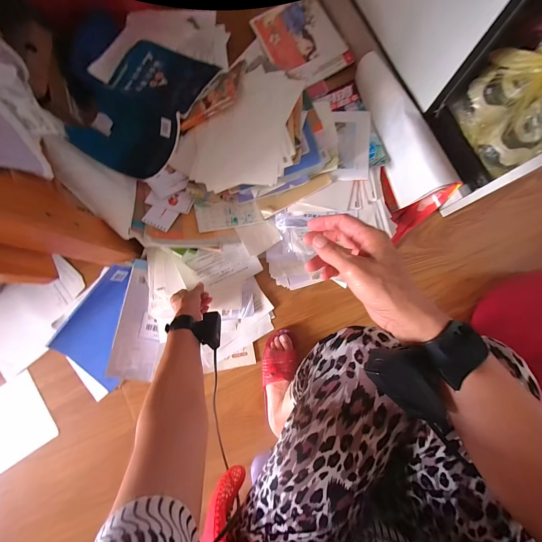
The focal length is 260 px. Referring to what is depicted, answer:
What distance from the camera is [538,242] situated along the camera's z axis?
0.66m

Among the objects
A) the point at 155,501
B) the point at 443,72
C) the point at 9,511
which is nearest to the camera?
the point at 155,501

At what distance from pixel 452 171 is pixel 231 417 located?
2.541ft

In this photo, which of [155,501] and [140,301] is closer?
[155,501]

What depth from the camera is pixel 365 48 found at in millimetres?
672

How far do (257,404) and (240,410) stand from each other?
4.4 cm

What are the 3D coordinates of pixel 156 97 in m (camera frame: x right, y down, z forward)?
(-0.302, -0.457, 0.681)

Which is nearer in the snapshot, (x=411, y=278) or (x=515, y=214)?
(x=411, y=278)

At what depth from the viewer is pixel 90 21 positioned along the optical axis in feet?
2.34

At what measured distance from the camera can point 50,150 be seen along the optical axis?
539 mm

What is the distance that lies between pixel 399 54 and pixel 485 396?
71.9 centimetres

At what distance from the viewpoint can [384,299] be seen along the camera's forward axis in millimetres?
224

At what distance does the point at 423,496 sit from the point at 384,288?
26.3 centimetres

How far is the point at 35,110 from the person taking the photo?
50.4 cm

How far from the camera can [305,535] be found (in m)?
0.27

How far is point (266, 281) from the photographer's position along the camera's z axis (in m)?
0.68

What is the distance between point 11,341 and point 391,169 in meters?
1.13

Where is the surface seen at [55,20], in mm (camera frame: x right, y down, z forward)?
(-556, -646, 666)

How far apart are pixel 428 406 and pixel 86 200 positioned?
69.7cm

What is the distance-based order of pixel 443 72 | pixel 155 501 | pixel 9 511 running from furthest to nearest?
pixel 9 511 > pixel 443 72 > pixel 155 501

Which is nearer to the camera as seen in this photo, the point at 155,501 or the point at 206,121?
the point at 155,501

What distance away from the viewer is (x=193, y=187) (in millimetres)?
647

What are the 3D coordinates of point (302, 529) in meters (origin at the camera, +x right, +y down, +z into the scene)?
(0.033, 0.271, 0.270)
